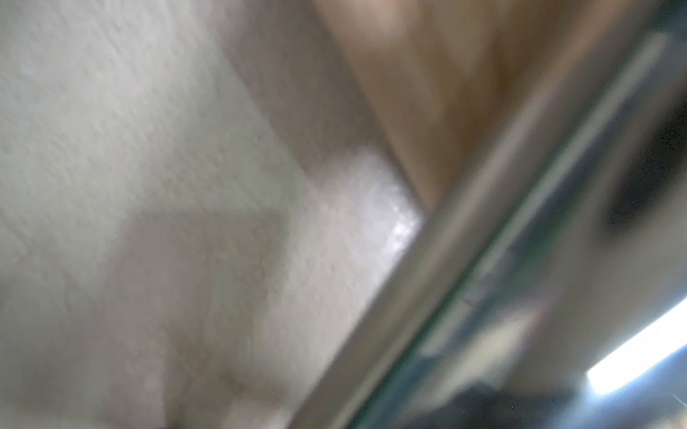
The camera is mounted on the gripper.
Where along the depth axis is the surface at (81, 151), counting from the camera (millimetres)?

~61 millimetres

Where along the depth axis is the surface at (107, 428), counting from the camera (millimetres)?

~86 millimetres

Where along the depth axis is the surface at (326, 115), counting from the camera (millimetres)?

~66 millimetres

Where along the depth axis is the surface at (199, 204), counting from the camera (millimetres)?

~68 millimetres

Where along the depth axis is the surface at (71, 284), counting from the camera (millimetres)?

~70 millimetres

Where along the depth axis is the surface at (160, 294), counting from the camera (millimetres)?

~74 millimetres

